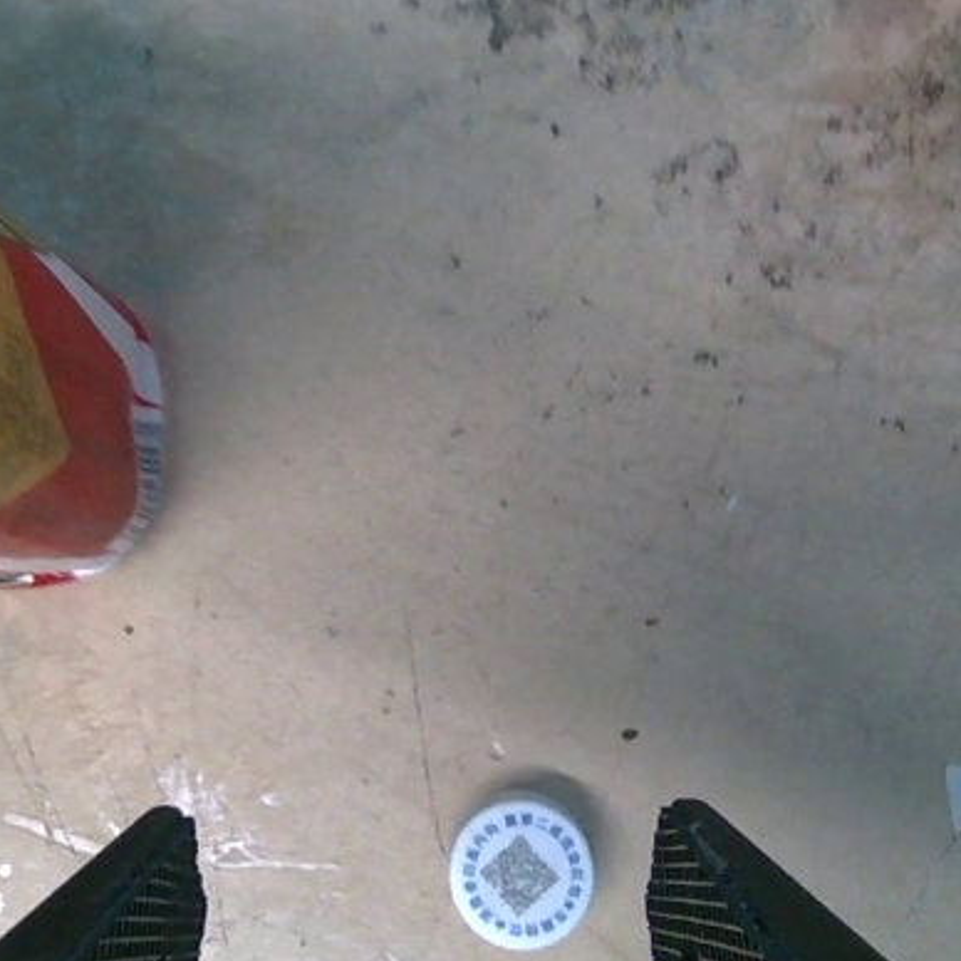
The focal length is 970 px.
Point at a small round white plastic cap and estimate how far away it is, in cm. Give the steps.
Pixel: (523, 858)
Edge pixels: (465, 921), (581, 828)
Apparent span = √((581 − 465)² + (921 − 828)²) = 149 px
True span ≈ 2.9 cm
Distance from the camera = focal length × true span ÷ apparent span = 970 × 2.9 ÷ 149 = 18.9 cm
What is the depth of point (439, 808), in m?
0.207
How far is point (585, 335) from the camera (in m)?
0.223
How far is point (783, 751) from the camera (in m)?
0.205
